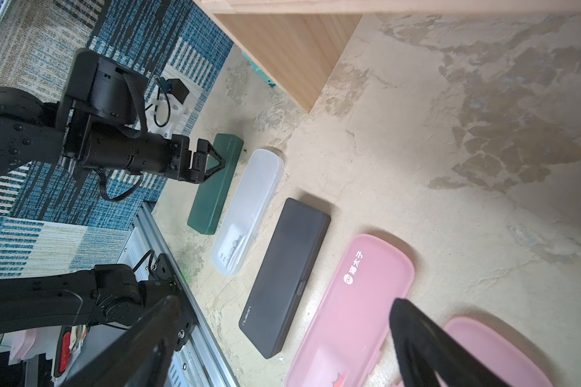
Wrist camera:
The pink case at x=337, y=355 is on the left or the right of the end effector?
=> right
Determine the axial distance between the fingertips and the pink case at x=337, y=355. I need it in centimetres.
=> approx. 8.5 cm
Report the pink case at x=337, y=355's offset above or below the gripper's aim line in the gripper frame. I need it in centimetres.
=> down: 18.6 cm
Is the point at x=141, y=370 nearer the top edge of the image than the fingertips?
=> no
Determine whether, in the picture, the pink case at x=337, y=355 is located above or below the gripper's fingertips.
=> below
